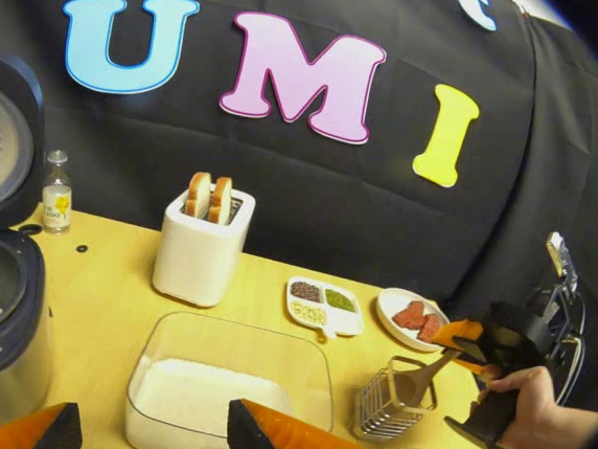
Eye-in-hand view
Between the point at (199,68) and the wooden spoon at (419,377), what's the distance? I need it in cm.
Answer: 77.5 cm
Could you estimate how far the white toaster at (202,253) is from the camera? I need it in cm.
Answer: 48.1 cm
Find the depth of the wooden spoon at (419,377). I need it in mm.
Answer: 385 mm
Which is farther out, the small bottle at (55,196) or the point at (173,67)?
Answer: the point at (173,67)
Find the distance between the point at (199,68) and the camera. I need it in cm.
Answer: 67.0 cm
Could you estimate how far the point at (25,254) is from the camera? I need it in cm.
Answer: 26.1 cm
